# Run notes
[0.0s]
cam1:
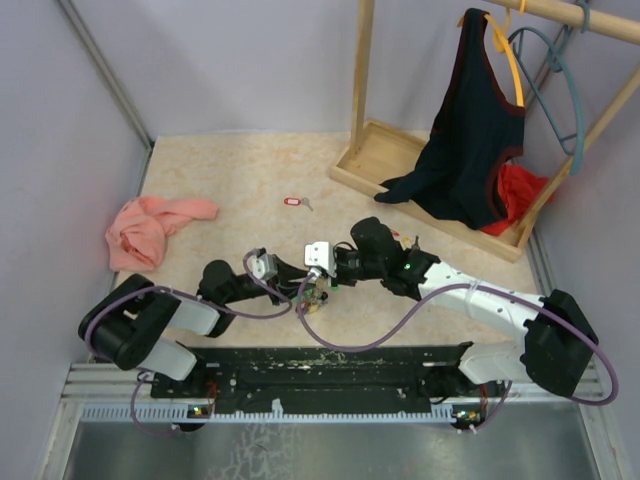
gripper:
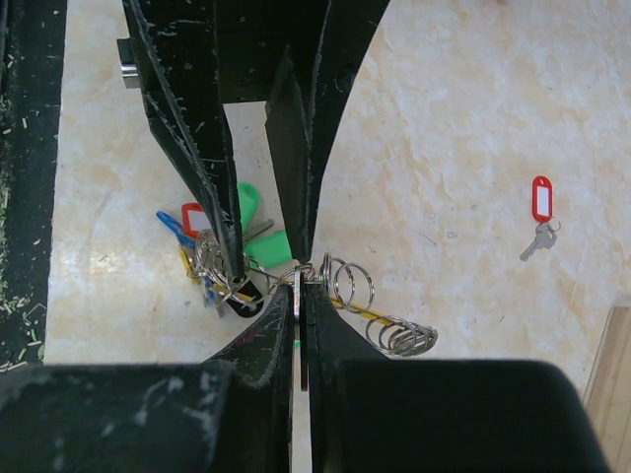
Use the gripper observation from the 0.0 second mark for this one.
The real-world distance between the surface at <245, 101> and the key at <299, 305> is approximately 10 centimetres.
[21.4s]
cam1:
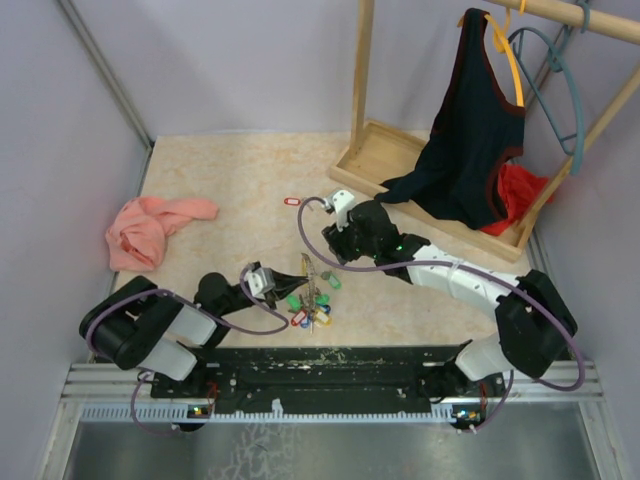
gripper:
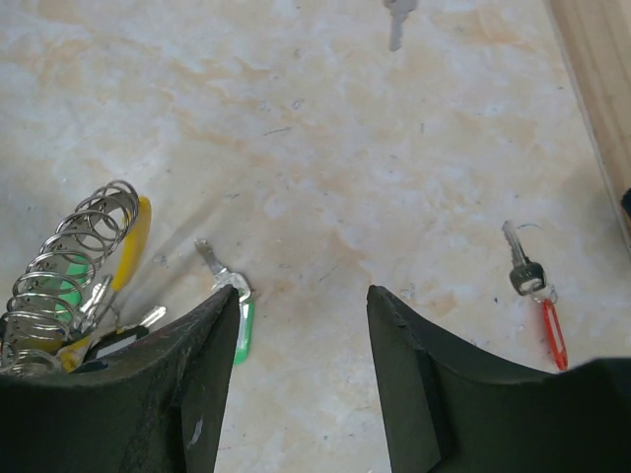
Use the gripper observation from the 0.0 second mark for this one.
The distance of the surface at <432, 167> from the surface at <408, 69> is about 9 centimetres.
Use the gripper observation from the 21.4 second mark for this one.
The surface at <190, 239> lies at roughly 27 centimetres from the camera.
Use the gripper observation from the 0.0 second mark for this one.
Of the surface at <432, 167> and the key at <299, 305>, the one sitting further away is the surface at <432, 167>.
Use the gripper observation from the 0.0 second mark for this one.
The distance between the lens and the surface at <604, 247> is 41 centimetres.
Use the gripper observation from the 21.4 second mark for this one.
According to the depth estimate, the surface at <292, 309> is 26 centimetres from the camera.
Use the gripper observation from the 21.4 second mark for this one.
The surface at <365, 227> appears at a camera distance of 27 centimetres.
